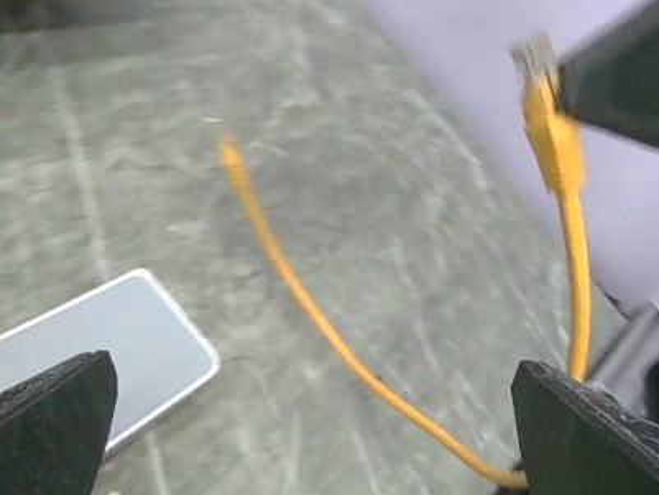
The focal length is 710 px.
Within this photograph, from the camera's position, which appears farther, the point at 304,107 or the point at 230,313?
the point at 304,107

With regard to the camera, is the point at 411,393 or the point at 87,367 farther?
the point at 411,393

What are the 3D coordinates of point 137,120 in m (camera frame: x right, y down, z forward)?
(-0.126, -0.082, 0.472)

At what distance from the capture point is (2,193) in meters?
0.383

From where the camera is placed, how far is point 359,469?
402 millimetres

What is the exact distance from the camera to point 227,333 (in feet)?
1.343

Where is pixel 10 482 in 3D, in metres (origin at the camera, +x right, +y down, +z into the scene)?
(-0.047, 0.035, 0.103)

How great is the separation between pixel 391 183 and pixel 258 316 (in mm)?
210

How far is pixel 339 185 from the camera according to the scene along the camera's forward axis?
54.9 centimetres

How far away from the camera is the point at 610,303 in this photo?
2.232ft

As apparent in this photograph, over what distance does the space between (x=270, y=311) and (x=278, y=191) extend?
10.6 cm

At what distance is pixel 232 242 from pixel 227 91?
146 millimetres

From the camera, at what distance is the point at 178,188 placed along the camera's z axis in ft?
1.494

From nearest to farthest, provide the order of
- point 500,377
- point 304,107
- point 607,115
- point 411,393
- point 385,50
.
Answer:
point 607,115 → point 411,393 → point 500,377 → point 304,107 → point 385,50

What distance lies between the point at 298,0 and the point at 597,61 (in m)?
0.539

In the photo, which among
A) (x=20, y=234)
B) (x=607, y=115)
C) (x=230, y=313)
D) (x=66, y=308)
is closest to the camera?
(x=607, y=115)

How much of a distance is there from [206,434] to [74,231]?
0.440ft

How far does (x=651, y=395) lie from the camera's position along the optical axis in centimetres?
42.6

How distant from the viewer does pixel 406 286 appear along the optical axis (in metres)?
0.523

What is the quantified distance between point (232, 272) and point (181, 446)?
122 mm

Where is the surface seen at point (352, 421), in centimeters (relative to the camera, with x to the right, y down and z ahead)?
(1.4, 10.5, 42.0)

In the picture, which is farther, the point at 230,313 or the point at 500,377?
the point at 500,377

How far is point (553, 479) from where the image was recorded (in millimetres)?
121
